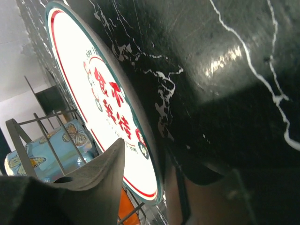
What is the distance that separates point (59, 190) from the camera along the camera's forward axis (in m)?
0.04

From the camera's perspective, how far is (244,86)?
0.08 m

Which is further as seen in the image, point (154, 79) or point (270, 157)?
point (154, 79)

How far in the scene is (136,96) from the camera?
11.9 cm

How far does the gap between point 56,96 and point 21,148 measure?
0.36 m

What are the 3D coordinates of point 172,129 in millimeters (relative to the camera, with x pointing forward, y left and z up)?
(137, -15, -11)

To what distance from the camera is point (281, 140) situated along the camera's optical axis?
74mm

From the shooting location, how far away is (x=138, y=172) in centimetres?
20.8

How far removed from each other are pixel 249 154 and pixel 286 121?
0.084ft

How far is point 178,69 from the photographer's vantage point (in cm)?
10.3

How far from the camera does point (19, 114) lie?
3.034 feet

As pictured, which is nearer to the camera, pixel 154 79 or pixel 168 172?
pixel 168 172

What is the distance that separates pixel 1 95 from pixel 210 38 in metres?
1.03

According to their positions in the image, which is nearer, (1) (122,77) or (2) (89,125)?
(1) (122,77)

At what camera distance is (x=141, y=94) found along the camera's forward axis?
15.1 cm

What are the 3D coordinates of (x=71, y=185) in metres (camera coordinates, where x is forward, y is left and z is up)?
(0.064, 0.025, -0.023)

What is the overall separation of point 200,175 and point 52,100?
1.962 feet
